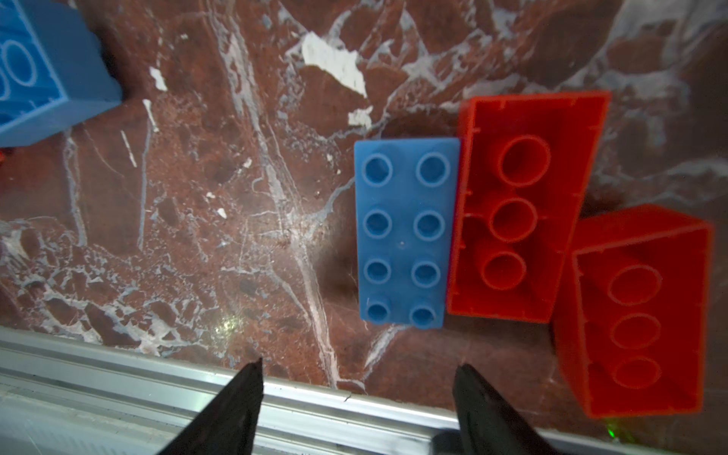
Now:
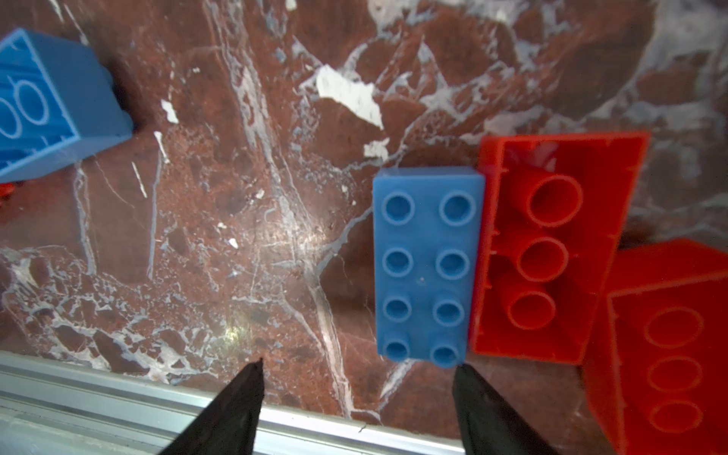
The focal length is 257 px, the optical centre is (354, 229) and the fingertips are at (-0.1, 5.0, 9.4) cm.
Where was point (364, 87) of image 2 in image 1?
[348, 54]
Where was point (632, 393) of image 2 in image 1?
[596, 350]
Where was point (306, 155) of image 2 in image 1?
[292, 123]
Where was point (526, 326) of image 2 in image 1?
[498, 286]
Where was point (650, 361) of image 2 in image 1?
[613, 319]
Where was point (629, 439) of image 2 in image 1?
[593, 394]
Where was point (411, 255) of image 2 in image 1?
[390, 217]
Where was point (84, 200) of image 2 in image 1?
[74, 170]
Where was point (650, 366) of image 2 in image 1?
[613, 323]
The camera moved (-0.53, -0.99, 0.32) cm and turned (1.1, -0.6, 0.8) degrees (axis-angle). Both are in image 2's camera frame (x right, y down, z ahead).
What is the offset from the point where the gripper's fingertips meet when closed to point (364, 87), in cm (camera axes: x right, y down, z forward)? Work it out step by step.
In image 1: (348, 54)
Lens distortion: small, but non-square pixels can throw off triangulation
Depth by eye ≈ 8.7 cm
Right of the camera ≈ 0.3 cm
Down from the camera ≈ -4.5 cm
Offset = (right, down, depth) - fingertips = (0.3, -4.5, 8.7) - (-0.1, 5.0, 9.4) = (0.4, -9.5, -0.7) cm
Would the fingertips close on that exact spot? no
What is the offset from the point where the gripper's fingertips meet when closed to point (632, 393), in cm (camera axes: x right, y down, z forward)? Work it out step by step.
In image 1: (596, 350)
Lens distortion: small
Without the rotation = (596, 350) rotated by (-1.1, 0.6, -0.8) degrees = (605, 354)
Parallax in y = 354 - 393 = -39 px
Pixels from centre = 354 - 229 = 125 px
Depth = (focal length × move down - pixels from centre × move ahead) / parallax = (257 × (-0.99) - 125 × 0.32) / (-39) = (-254.43 - 40) / (-39) = -294.43 / (-39) = 7.5 cm
Right of the camera ≈ 8.2 cm
Down from the camera ≈ 4.5 cm
Offset = (right, down, depth) - fingertips = (8.2, 4.5, 7.5) - (-0.1, 5.0, 9.4) = (8.3, -0.5, -1.9) cm
Would the fingertips close on that exact spot? no
